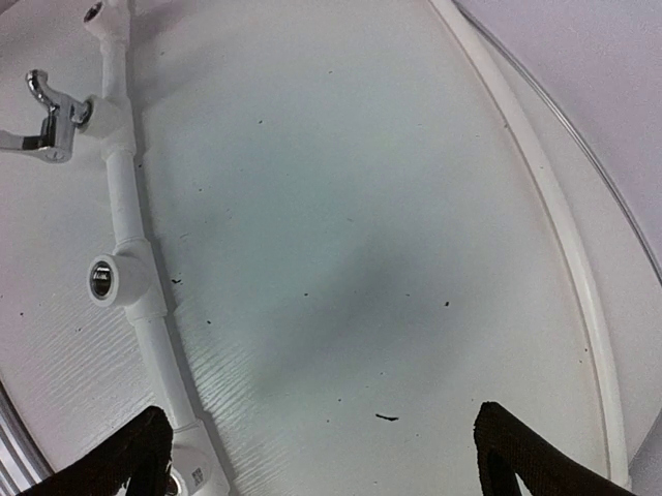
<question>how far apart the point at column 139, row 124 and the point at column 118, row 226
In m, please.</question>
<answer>I'd say 0.119 metres.</answer>
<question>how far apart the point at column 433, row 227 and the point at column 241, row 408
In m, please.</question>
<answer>I'd say 0.234 metres.</answer>
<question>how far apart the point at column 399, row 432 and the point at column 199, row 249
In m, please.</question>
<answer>I'd say 0.235 metres.</answer>
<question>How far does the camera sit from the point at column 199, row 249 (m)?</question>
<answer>Roughly 0.292 metres from the viewpoint.</answer>
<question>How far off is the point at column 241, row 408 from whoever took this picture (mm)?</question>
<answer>I'd estimate 267 millimetres.</answer>
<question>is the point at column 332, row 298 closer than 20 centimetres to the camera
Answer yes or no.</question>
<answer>No</answer>
